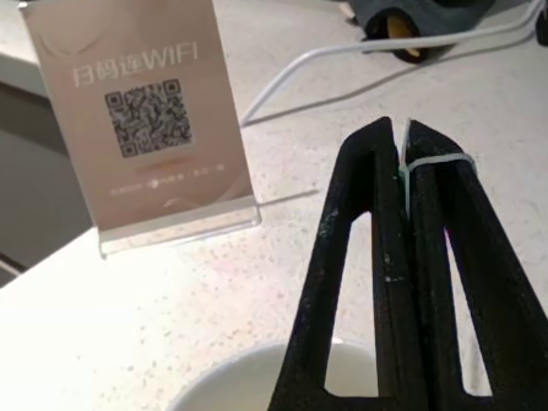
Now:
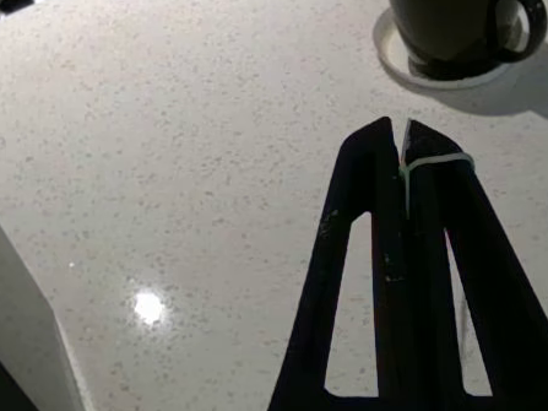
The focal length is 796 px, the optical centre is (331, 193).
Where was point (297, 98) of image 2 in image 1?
out of view
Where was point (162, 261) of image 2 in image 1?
out of view
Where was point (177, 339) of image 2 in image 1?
out of view
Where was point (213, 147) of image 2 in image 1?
out of view
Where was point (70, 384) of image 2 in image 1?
out of view
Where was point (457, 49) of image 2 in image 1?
out of view
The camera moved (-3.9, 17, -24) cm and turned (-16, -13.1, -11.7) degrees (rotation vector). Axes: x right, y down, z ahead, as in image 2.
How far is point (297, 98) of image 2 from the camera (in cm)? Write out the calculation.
Same point in image 1: out of view, so can't triangulate
Depth: about 54.7 cm
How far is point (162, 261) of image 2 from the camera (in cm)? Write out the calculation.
Same point in image 1: out of view, so can't triangulate
Depth: about 46.6 cm
